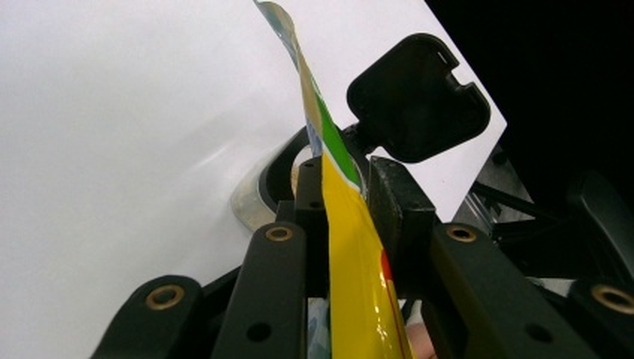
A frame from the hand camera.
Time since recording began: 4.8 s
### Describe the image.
A black gripper holds a shiny, mostly yellow packet above a container with an open black lid on a white table.

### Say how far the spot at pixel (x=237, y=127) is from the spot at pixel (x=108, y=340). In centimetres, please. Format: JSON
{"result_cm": 24.0}

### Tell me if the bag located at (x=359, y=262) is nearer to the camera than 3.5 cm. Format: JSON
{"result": false}

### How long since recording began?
4.8 seconds

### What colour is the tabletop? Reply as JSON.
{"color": "white"}

